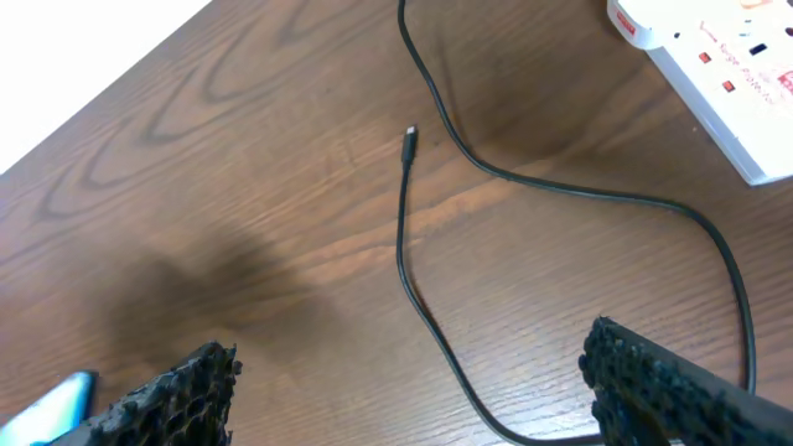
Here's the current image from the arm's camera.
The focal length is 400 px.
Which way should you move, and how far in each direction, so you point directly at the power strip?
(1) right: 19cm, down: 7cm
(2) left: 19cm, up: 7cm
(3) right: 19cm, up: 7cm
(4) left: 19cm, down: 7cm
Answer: 3
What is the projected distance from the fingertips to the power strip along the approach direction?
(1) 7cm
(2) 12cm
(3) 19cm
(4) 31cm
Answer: 3
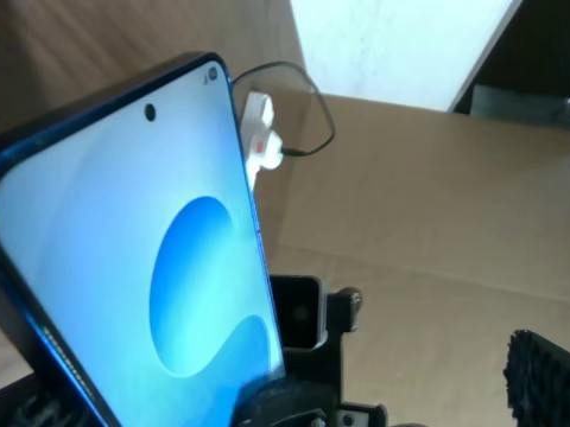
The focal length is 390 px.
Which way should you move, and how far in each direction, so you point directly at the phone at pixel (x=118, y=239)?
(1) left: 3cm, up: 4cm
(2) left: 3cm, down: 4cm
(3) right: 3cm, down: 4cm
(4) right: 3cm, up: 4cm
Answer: 1
